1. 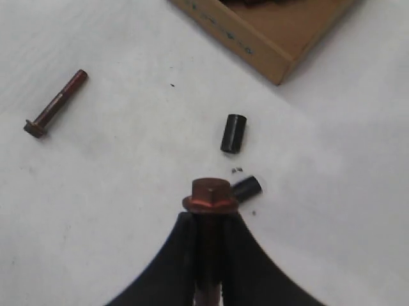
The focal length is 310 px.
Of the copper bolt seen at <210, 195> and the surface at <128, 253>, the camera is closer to the copper bolt seen at <210, 195>.
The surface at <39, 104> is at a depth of 0.288 m.
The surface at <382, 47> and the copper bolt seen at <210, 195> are 0.293 m apart.
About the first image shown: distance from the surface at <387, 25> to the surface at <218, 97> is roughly 0.187 m
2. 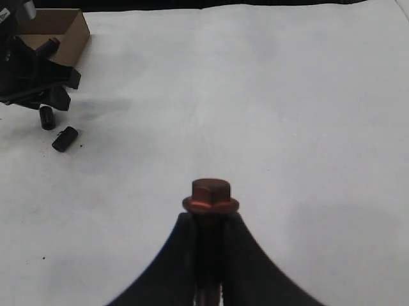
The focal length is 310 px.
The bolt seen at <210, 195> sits 0.101 m from the camera.
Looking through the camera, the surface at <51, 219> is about 0.375 m away.
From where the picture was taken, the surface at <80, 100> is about 0.489 m away.
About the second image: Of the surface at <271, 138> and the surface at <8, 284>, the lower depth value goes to the surface at <8, 284>.
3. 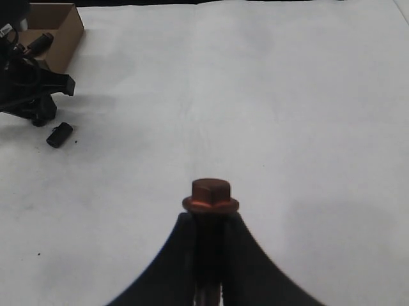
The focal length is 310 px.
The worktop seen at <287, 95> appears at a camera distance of 0.481 m.
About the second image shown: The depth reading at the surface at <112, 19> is 0.616 m.
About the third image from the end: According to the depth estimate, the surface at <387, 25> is 0.316 m from the camera.
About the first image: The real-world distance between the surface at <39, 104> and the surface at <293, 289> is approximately 0.289 m.
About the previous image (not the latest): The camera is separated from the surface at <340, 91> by 0.490 m.
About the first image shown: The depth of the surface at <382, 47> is 0.311 m.
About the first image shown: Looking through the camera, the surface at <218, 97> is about 0.295 m away.
